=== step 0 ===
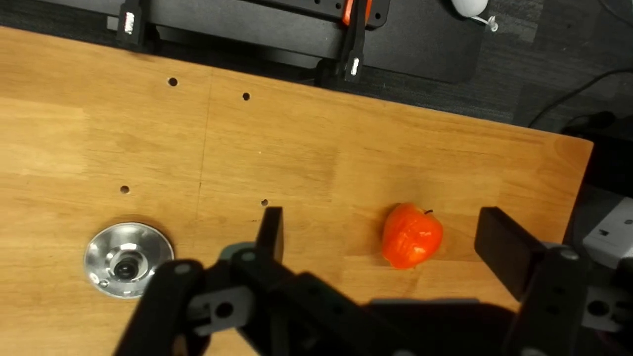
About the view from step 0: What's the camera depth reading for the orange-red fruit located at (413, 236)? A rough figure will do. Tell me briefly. I'd estimate 45cm.
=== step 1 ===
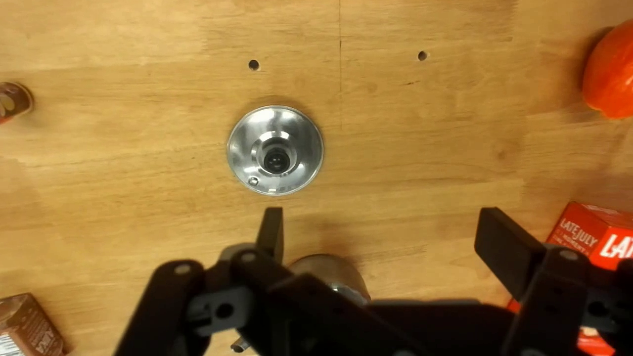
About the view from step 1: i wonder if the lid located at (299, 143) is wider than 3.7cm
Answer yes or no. Yes.
